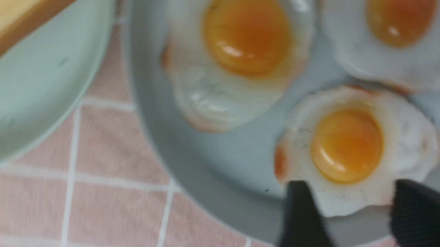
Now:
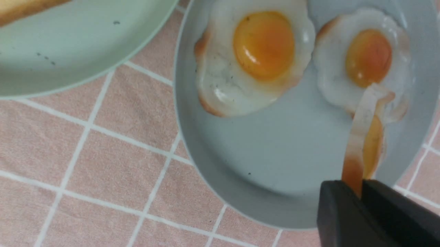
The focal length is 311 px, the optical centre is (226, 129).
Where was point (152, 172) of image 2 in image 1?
[154, 210]
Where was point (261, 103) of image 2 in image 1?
[263, 104]
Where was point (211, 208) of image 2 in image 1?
[234, 235]
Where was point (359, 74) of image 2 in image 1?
[393, 31]
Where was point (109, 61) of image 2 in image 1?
[60, 108]
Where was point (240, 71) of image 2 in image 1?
[224, 73]
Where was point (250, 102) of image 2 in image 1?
[248, 106]
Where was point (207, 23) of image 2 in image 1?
[165, 28]
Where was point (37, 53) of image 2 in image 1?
out of view
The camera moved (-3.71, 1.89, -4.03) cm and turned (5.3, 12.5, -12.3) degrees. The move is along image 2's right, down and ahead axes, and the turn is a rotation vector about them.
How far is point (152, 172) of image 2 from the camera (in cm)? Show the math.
Match in image 1: (154, 210)
Lens distortion: small
With the camera's turn undone = (154, 210) rotated by (-5.3, -12.5, 12.3) degrees = (53, 223)
Parallax in x = 53 - 152 = -99 px
Pixels from centre = 53 - 226 = -173 px
Depth = (focal length * move right - pixels from centre * move ahead) / parallax = (311 * (-3.71) - (-173) * (-4.03)) / (-99) = (-1153.81 - 697.19) / (-99) = -1851 / (-99) = 18.7 cm
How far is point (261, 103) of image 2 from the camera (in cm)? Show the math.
Match in image 1: (263, 104)
Lens distortion: small
With the camera's turn undone = (263, 104) rotated by (-5.3, -12.5, 12.3) degrees = (197, 134)
Parallax in x = 197 - 261 = -64 px
Pixels from centre = 197 - 226 = -29 px
Depth = (focal length * move right - pixels from centre * move ahead) / parallax = (311 * (-3.71) - (-29) * (-4.03)) / (-64) = (-1153.81 - 116.87) / (-64) = -1270.68 / (-64) = 19.9 cm
